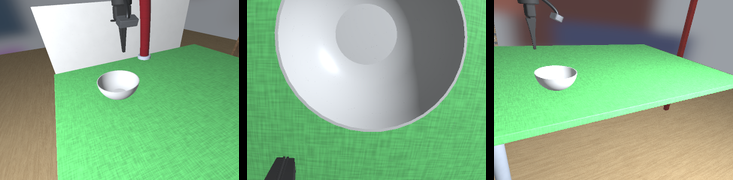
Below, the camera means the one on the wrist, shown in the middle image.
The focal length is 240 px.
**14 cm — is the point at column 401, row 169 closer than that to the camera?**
no

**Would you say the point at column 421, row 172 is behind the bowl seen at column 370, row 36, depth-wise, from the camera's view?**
yes

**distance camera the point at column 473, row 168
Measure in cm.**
35.6 cm

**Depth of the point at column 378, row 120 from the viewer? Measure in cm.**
24.5 cm

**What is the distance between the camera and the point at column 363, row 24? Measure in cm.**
26.7 cm

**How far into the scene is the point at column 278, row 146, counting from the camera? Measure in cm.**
30.0 cm

